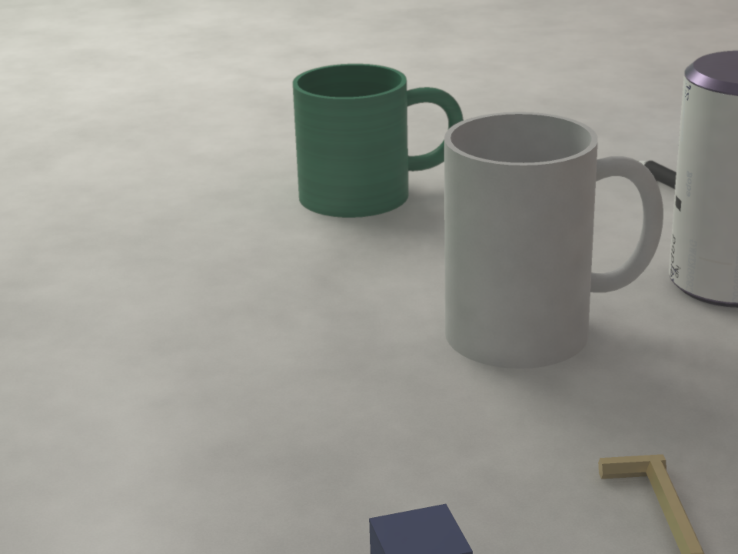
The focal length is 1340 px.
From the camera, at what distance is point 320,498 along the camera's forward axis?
22.12 inches

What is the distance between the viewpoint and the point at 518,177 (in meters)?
0.610

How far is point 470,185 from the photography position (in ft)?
2.046

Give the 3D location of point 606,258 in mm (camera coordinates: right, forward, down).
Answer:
(136, 762, -10)

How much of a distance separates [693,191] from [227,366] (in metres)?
0.254

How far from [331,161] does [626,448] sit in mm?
298

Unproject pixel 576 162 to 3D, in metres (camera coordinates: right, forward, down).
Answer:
(0.096, 0.616, -0.053)

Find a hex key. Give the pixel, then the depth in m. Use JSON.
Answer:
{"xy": [661, 491], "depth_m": 0.548}

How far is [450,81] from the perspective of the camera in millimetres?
1061

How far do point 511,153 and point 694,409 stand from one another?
159 millimetres

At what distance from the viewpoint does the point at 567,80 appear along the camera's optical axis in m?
1.056

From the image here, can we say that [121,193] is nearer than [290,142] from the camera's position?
Yes

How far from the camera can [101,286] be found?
2.457ft

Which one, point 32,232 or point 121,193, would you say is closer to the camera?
point 32,232

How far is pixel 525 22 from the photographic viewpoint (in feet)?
3.964

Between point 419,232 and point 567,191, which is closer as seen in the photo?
point 567,191

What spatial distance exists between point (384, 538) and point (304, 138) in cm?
37.9

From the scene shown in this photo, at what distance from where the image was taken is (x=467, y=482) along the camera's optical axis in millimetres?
570
